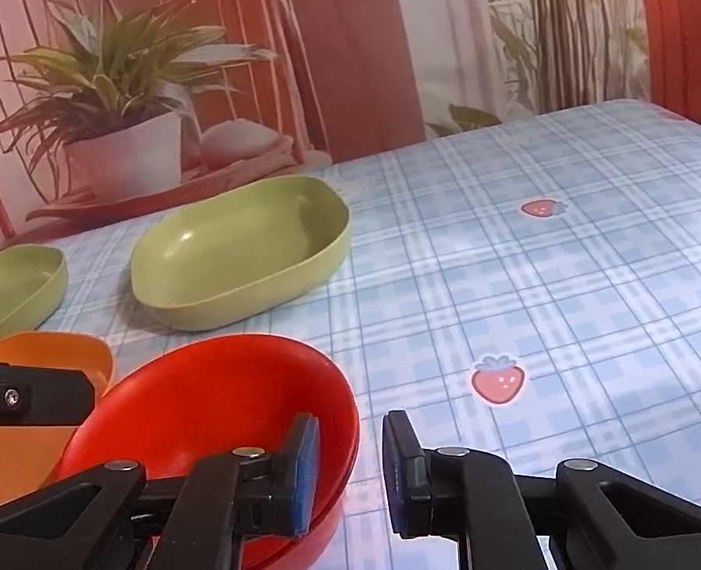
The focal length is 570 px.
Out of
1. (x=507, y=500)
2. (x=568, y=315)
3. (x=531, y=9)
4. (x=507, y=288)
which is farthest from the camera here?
(x=531, y=9)

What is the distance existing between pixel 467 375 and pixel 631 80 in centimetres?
52.6

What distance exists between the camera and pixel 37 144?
1.968ft

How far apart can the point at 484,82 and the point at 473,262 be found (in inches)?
14.13

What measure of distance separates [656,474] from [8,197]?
28.48 inches

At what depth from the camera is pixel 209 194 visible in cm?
65.8

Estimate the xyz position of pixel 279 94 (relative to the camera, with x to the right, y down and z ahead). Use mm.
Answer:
(-77, -209, 613)

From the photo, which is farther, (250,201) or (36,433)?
(250,201)

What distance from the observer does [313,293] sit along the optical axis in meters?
0.36

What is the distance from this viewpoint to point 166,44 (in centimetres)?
56.0

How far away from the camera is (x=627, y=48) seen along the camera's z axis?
58.8 cm

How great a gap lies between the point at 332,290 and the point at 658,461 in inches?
8.36

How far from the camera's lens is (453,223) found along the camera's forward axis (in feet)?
1.27

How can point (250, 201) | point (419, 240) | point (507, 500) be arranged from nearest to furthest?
point (507, 500), point (419, 240), point (250, 201)

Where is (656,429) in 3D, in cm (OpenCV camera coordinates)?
(12.7, 6.0, 21.4)

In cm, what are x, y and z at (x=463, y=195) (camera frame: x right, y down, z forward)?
(8.2, -6.5, 41.6)

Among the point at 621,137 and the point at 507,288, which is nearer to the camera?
the point at 507,288

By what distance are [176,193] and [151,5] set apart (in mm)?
219

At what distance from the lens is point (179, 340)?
348mm

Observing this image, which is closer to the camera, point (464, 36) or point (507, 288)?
point (507, 288)

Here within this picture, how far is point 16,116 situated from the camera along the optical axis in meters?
0.58

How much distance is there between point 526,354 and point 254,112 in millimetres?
456

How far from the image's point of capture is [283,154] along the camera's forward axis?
0.65 meters
